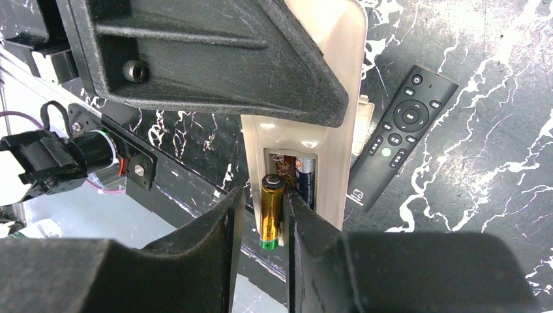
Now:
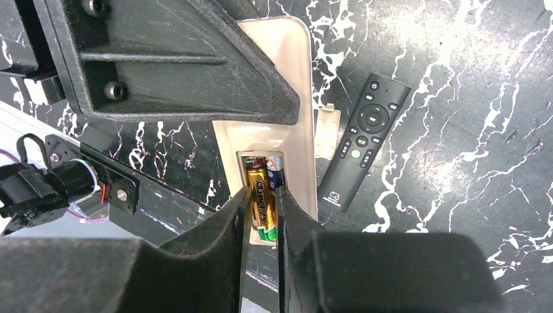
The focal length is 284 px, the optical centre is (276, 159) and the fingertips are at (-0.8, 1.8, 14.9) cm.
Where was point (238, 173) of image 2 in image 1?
[263, 169]
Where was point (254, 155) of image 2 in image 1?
[283, 154]
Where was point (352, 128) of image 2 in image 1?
[385, 124]
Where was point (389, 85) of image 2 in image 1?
[434, 80]
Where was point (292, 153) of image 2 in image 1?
[328, 157]
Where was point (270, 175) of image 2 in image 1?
[298, 176]
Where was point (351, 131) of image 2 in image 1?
[384, 127]
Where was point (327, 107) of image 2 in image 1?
[361, 99]
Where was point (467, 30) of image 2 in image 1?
[537, 22]
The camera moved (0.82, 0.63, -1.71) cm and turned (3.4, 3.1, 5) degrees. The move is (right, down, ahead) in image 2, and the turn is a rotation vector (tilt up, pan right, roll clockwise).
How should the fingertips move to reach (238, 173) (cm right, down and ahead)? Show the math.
Same point in image 1: (263, 169)
Lens distortion: small
Without the rotation = (263, 169) rotated by (-3.4, -3.1, -5) degrees = (249, 188)
Parallax in y = 188 - 173 = 15 px
Pixels from centre = 188 - 159 = 29 px
Depth = (focal length * move down - pixels from centre * move ahead) / parallax = (284 * 0.63 - 29 * (-1.71)) / 15 = (178.92 - (-49.59)) / 15 = 228.51 / 15 = 15.2 cm
Right of the camera = (x - centre x) * depth / focal length = (238 - 276) * 15.2 / 284 = -2.0 cm
Down from the camera = (y - centre y) * depth / focal length = (173 - 159) * 15.2 / 284 = 0.7 cm
Offset = (right, down, depth) - fingertips = (-2.0, 0.7, 15.2) - (-0.8, 1.8, 14.9) = (-1.2, -1.1, 0.3) cm
Would closing now pinch that exact spot? maybe
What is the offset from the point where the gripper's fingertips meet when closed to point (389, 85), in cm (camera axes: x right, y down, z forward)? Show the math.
Same point in image 1: (434, 80)
Lens distortion: small
Without the rotation = (434, 80) rotated by (-3.4, -3.1, -5) degrees = (406, 88)
Parallax in x = 406 - 389 = 17 px
Pixels from centre = 406 - 276 = 130 px
Depth = (focal length * move right - pixels from centre * move ahead) / parallax = (284 * 0.82 - 130 * (-1.71)) / 17 = (232.88 - (-222.3)) / 17 = 455.18 / 17 = 26.8 cm
Right of the camera = (x - centre x) * depth / focal length = (389 - 276) * 26.8 / 284 = 10.7 cm
Down from the camera = (y - centre y) * depth / focal length = (85 - 159) * 26.8 / 284 = -7.0 cm
Offset = (right, down, depth) - fingertips = (10.7, -7.0, 26.8) - (-0.8, 1.8, 14.9) = (11.5, -8.8, 11.9) cm
Would closing now pinch that exact spot? no
